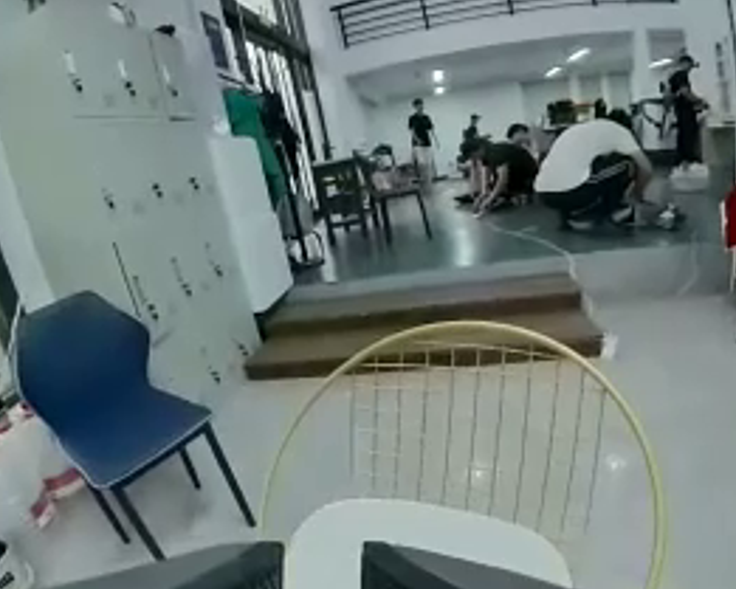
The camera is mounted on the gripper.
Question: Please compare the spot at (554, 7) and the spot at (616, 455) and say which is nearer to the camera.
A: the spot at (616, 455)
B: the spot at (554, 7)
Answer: A

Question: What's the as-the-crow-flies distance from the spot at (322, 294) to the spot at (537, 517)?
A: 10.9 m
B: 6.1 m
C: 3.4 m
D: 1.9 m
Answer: D

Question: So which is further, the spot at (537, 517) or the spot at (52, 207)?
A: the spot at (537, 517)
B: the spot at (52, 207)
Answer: B

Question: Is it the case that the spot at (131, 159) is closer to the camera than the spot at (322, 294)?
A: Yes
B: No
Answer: A

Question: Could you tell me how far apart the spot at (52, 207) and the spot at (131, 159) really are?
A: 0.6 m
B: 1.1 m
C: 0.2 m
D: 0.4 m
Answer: D

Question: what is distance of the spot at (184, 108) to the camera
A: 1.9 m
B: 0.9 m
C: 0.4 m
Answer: A

